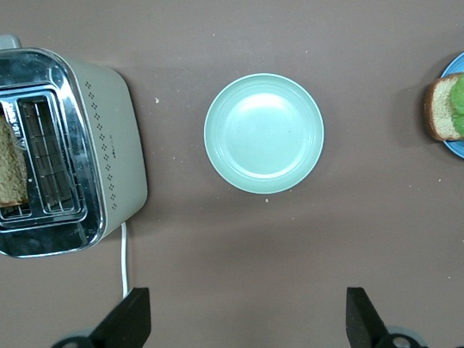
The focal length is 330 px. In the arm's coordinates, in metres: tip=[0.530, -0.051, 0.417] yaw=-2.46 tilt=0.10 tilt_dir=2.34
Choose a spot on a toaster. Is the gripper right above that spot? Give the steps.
Toaster: at (67, 108)
Going straight down, the gripper lands at: (262, 158)
Offset right in the image ≈ -0.221 m
Offset up in the image ≈ 0.091 m
Image right, in the arm's axes = (cos(yaw), sin(yaw)) = (cos(-2.46), sin(-2.46)) = (-0.777, -0.630)
Image up, in the arm's axes = (-sin(yaw), cos(yaw)) = (0.630, -0.777)
Move = offset right × image right + offset up × image up = -0.221 × (-0.777, -0.630) + 0.091 × (0.630, -0.777) = (0.229, 0.069) m
New position = tip + move = (0.530, -0.051) + (0.229, 0.069) = (0.759, 0.018) m
Distance to move = √(0.229² + 0.069²) = 0.239 m
Lined up (within 0.02 m)? 0.239 ≥ 0.02, so no
